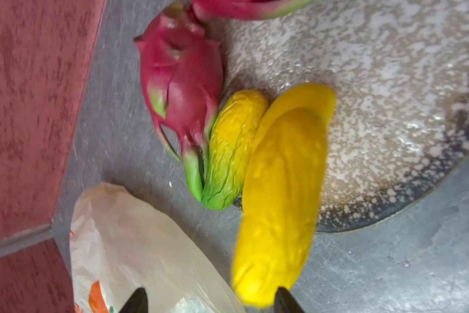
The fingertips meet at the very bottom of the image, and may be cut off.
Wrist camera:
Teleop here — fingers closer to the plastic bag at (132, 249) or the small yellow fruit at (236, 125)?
the small yellow fruit
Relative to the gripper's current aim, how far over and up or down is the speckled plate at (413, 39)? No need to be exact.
6 inches right / 3 inches up
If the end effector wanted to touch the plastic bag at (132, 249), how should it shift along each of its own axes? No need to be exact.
4 inches left / 6 inches down / 7 inches forward
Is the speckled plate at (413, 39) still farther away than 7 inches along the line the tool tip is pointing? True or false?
false
